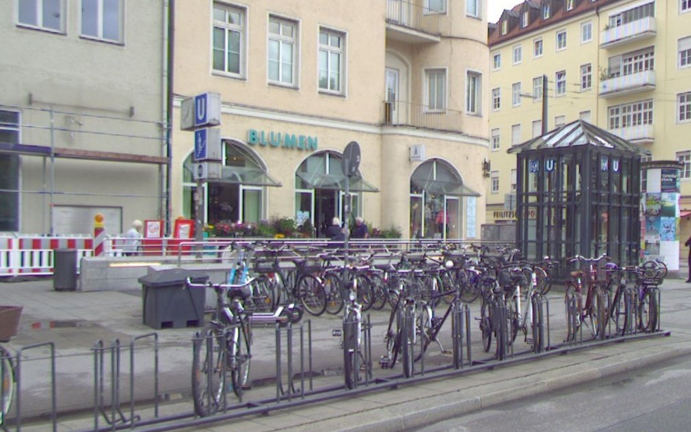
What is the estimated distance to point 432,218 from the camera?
32435 mm

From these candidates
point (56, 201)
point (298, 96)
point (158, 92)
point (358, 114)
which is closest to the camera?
point (56, 201)

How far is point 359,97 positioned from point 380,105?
3.11ft

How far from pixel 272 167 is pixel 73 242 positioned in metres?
7.01

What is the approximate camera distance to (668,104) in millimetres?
44056

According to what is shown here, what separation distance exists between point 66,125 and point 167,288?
1077 cm

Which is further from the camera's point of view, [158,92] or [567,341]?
[158,92]

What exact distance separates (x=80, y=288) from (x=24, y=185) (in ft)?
15.3

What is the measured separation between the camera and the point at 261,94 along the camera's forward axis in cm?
2259

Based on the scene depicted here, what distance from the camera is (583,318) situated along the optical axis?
9.35m

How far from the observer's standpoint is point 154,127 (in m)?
20.5

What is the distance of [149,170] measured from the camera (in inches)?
803

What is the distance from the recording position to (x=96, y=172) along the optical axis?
19.5 m

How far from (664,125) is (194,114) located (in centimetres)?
3714

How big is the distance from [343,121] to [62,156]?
9.52 m

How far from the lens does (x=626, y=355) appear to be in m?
7.75

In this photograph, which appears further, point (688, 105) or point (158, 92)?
point (688, 105)

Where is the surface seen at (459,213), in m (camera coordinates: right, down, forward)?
(4.64, -0.10, 27.43)

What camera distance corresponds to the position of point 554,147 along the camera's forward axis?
54.8 ft

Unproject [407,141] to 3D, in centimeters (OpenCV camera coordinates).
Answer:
(237, -266, 2558)

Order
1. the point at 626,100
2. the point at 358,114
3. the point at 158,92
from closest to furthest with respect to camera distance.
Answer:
the point at 158,92 < the point at 358,114 < the point at 626,100

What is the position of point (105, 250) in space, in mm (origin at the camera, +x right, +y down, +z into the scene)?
(-5256, 738, 15513)
